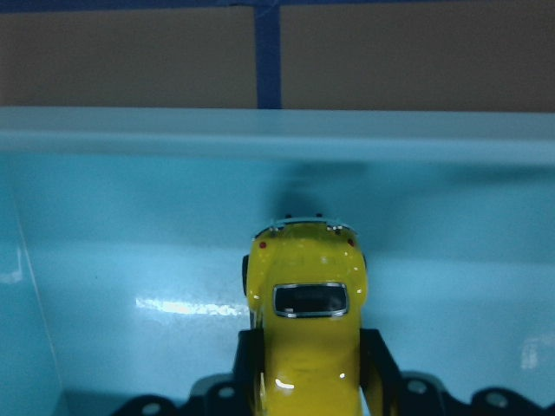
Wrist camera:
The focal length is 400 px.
wrist frame vert delta from the gripper axis to the car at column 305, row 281 (inches): 1.4 up
gripper lateral delta to the car (inches): 0.1 to the left
